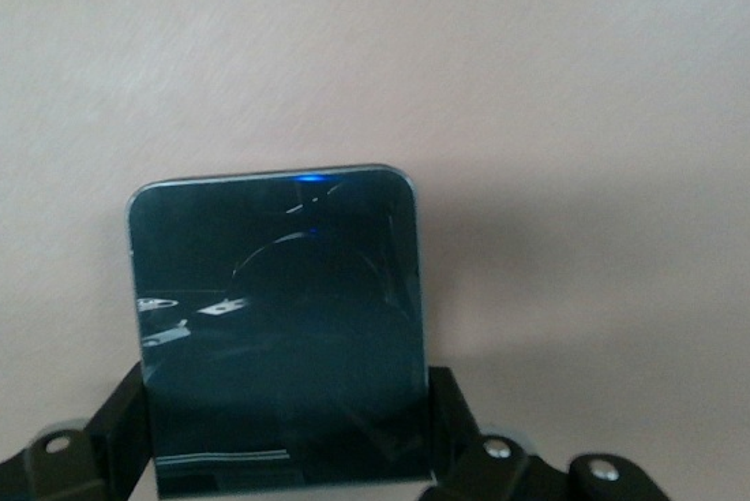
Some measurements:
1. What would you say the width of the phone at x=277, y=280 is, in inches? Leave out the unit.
2.8
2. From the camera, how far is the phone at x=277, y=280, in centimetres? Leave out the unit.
13.5
